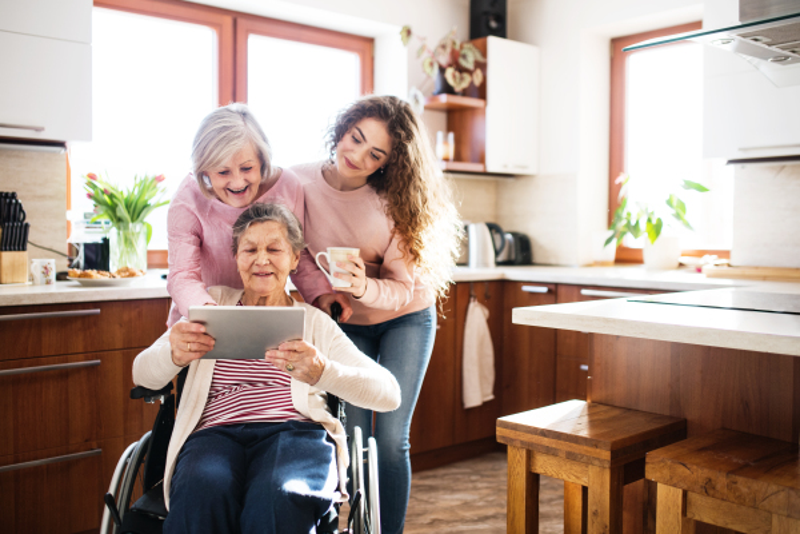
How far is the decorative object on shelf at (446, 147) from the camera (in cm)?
374.6
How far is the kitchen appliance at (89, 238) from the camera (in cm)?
287.7
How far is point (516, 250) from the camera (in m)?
3.99
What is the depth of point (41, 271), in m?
2.61
